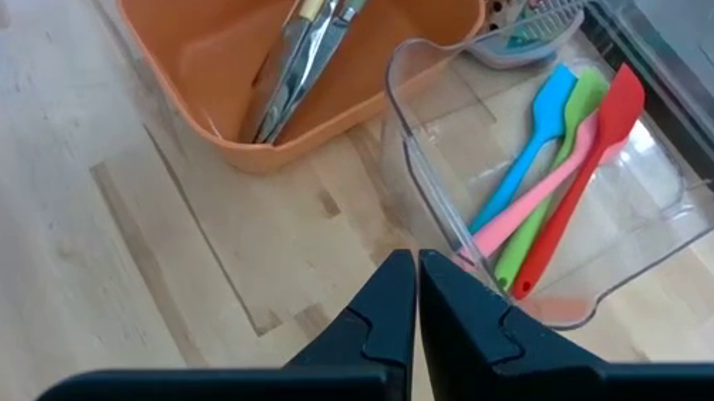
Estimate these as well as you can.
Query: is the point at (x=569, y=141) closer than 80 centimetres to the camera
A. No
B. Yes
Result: B
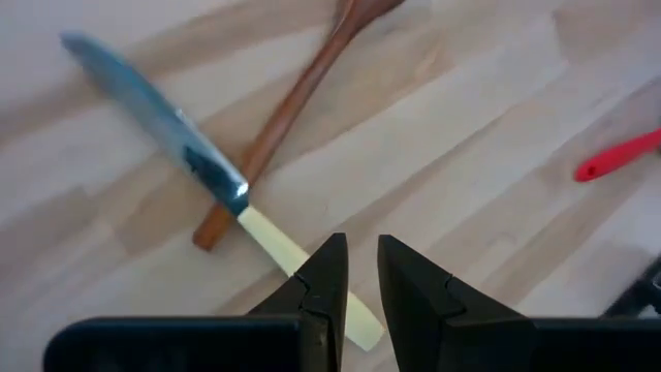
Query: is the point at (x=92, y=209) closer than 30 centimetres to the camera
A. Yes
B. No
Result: A
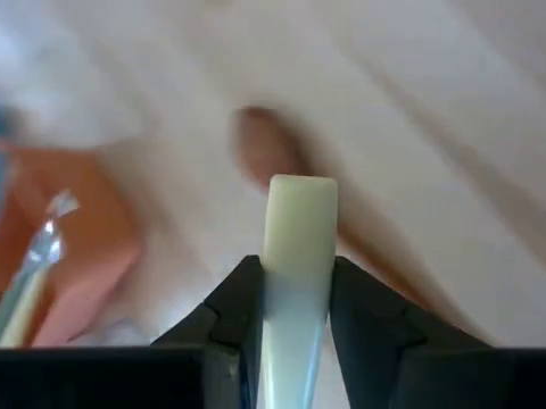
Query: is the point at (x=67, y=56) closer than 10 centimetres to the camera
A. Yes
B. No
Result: B
